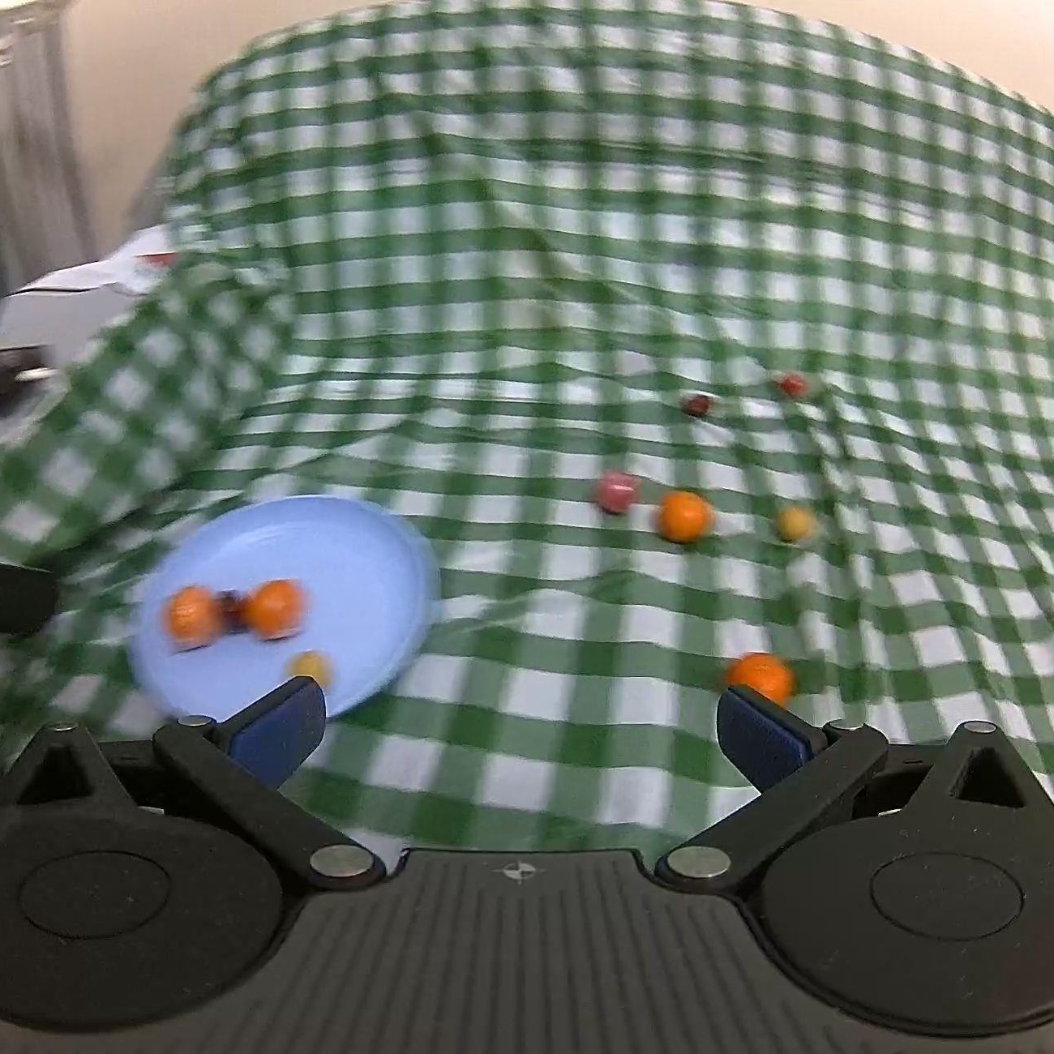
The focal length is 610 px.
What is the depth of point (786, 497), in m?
0.461
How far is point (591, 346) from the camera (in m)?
0.614
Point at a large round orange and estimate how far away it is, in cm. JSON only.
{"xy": [682, 514], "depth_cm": 42.3}
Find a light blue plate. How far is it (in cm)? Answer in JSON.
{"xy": [366, 572], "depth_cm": 39.6}
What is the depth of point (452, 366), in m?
0.621
